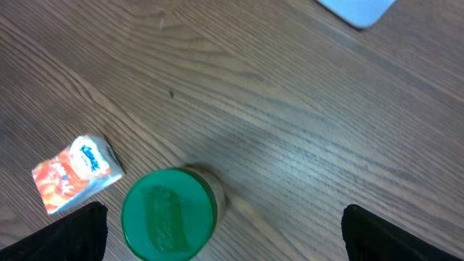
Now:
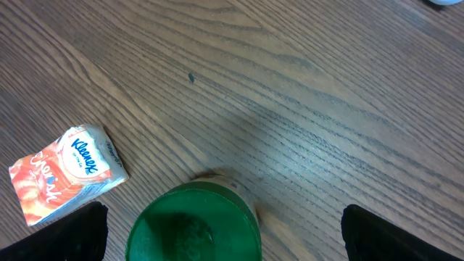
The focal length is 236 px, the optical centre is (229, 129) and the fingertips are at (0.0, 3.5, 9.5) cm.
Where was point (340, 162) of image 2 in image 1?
[289, 152]
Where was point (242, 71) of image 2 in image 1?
[211, 86]
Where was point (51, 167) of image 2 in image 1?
[65, 167]
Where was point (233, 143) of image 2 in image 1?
[206, 143]
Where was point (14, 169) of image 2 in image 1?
[35, 171]
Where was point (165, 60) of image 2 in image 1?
[151, 81]
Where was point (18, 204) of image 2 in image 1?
[39, 200]
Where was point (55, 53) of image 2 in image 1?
[64, 80]
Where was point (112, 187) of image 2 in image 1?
[112, 182]
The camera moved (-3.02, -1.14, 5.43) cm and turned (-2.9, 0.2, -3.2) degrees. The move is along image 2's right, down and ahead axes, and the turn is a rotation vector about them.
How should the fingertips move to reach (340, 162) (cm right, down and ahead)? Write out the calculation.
In image 1: (289, 152)
Lens distortion: small
Without the rotation = (289, 152) rotated by (2.9, -0.2, 3.2) degrees = (287, 143)
Disparity in x = 287 - 340 = -53 px
Pixels from centre = 287 - 229 = 58 px
Depth = (focal length * move right - pixels from centre * move ahead) / disparity = (236 * (-3.02) - 58 * 5.43) / (-53) = (-712.72 - 314.94) / (-53) = -1027.66 / (-53) = 19.4 cm
Right of the camera = (x - centre x) * depth / focal length = (340 - 229) * 19.4 / 236 = 9.1 cm
Down from the camera = (y - centre y) * depth / focal length = (162 - 129) * 19.4 / 236 = 2.7 cm
Offset = (right, down, depth) - fingertips = (9.1, 2.7, 19.4) - (0.0, 3.5, 9.5) = (9.1, -0.8, 9.9) cm
Between the fingers? no
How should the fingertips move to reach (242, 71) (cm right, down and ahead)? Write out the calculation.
In image 1: (211, 86)
Lens distortion: small
Without the rotation = (211, 86) rotated by (2.9, -0.2, 3.2) degrees = (213, 73)
Disparity in x = 213 - 242 = -29 px
Pixels from centre = 213 - 229 = -16 px
Depth = (focal length * move right - pixels from centre * move ahead) / disparity = (236 * (-3.02) - (-16) * 5.43) / (-29) = (-712.72 - (-86.88)) / (-29) = -625.84 / (-29) = 21.6 cm
Right of the camera = (x - centre x) * depth / focal length = (242 - 229) * 21.6 / 236 = 1.2 cm
Down from the camera = (y - centre y) * depth / focal length = (71 - 129) * 21.6 / 236 = -5.3 cm
Offset = (right, down, depth) - fingertips = (1.2, -5.3, 21.6) - (0.0, 3.5, 9.5) = (1.2, -8.8, 12.1) cm
Between the fingers? no
